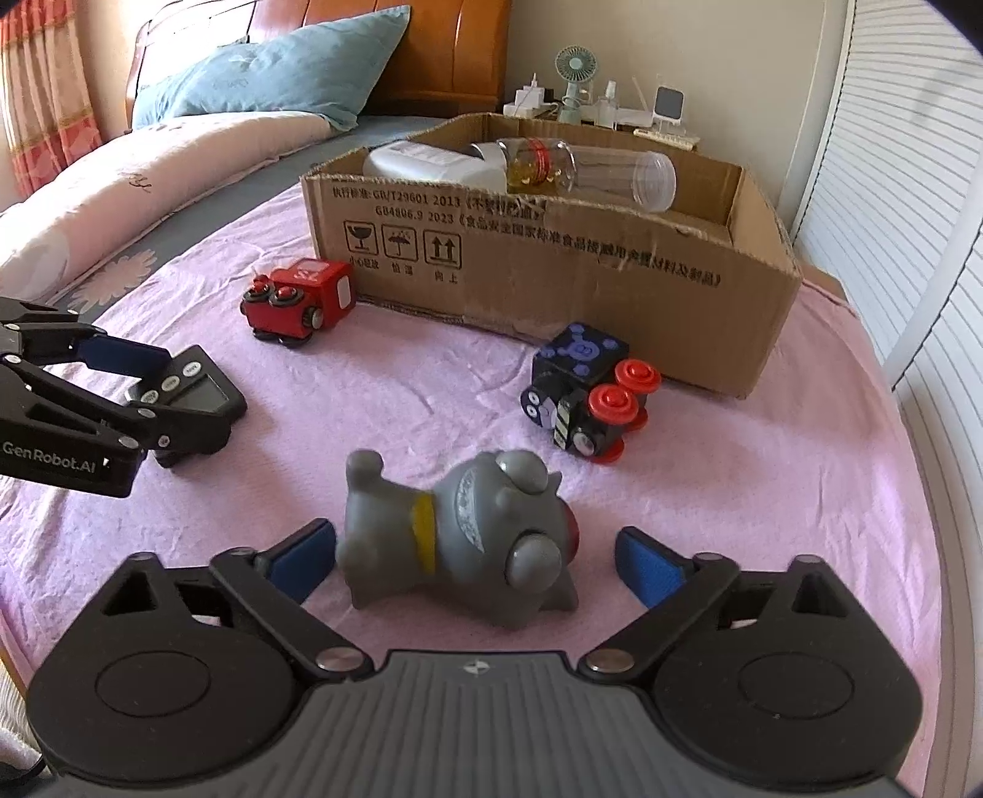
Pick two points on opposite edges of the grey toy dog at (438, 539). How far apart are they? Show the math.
Physical size ≈ 6.6 cm
Opposite edges: (339, 539), (579, 539)
Apparent size = 579 - 339 = 240 px
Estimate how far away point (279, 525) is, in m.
0.16
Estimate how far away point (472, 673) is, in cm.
5.3
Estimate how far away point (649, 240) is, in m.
0.17
